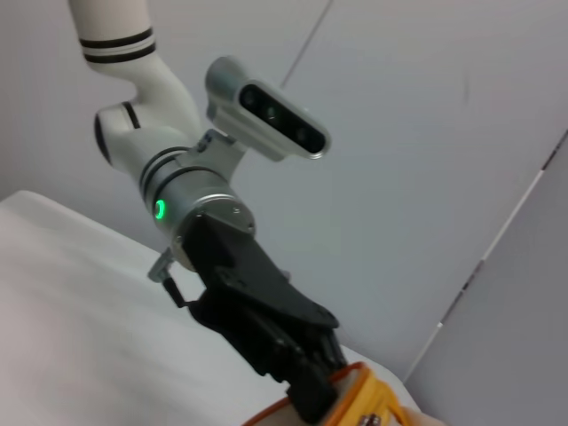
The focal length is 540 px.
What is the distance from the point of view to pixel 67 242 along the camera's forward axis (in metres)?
0.666

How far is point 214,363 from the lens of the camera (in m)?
0.601

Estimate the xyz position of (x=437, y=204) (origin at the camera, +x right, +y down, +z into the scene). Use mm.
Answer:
(238, -16, 870)

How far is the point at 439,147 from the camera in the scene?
2.757 feet

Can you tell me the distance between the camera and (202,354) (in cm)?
60.5

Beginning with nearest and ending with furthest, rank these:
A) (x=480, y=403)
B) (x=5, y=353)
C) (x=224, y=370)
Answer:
(x=5, y=353) < (x=224, y=370) < (x=480, y=403)

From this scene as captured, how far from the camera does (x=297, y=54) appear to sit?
2.520 ft

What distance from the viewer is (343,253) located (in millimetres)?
873

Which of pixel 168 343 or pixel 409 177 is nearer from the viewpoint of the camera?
pixel 168 343

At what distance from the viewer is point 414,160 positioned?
841 millimetres

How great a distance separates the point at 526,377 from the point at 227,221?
602 millimetres

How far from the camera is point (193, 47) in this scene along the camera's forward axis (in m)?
0.748

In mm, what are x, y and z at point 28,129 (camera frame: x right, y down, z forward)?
(-360, -117, 747)

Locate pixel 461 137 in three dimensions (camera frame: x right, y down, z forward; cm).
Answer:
(26.6, -12.0, 83.9)

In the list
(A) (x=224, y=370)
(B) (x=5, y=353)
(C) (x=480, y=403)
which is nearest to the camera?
(B) (x=5, y=353)

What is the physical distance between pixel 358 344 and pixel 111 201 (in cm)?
47.4

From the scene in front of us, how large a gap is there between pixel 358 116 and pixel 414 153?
0.110 m

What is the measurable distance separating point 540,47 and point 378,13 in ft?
0.837

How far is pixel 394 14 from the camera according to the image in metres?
0.769

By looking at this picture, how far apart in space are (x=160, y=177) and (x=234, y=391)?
0.283 metres

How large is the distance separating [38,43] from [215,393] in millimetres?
509

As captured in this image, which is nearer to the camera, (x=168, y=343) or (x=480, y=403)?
(x=168, y=343)

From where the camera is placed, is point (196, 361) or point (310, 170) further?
point (310, 170)
